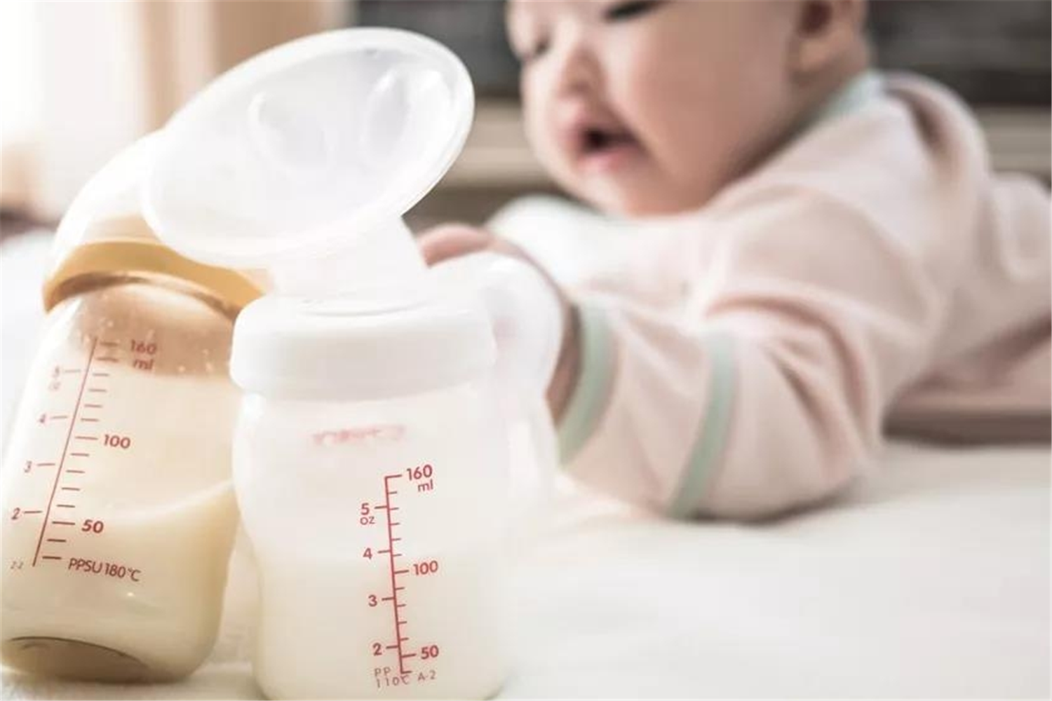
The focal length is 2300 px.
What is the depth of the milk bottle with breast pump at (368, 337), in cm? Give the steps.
Endpoints: (300, 37), (460, 700)
True size: about 14.8 cm
Apparent size = sqrt((460 - 300)^2 + (700 - 37)^2) = 682 px
Depth = focal length * true size / apparent size = 2300 * 14.8 / 682 = 49.9 cm
